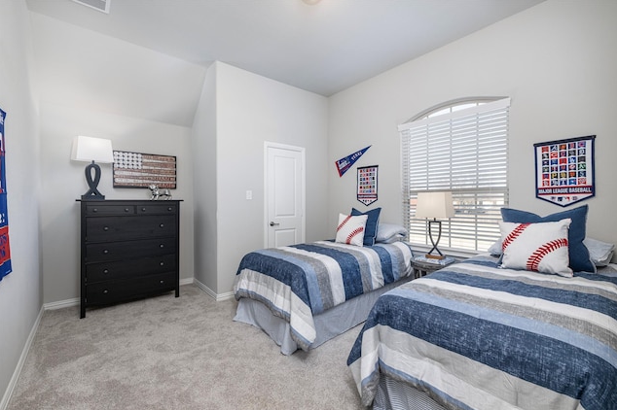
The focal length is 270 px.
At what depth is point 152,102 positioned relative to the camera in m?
3.53

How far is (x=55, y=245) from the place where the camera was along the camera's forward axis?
10.2 ft

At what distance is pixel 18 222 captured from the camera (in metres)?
1.97

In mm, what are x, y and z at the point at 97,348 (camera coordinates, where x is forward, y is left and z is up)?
(2230, 1714, -1168)

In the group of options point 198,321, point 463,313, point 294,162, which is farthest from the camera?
point 294,162

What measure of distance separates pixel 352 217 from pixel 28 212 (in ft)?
10.1

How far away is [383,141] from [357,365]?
2829mm

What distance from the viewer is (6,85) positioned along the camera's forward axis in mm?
1780

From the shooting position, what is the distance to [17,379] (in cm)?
181

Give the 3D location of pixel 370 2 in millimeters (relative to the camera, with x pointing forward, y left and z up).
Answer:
(2373, -533, 1749)

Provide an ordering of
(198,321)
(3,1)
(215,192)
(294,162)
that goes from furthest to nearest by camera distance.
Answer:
(294,162), (215,192), (198,321), (3,1)

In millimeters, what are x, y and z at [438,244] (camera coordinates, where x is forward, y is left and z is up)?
(3127, -1481, -449)

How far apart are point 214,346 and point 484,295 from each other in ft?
6.56

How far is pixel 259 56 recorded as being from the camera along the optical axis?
10.6ft

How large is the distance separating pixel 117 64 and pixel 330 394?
149 inches

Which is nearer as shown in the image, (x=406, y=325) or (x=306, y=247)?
(x=406, y=325)

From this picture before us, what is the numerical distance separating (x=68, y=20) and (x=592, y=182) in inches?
189

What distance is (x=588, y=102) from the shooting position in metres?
2.18

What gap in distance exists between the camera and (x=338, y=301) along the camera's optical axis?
229 centimetres

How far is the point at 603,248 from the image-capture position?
6.45 feet

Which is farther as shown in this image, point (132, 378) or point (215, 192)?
point (215, 192)

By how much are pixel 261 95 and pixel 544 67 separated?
9.86 ft
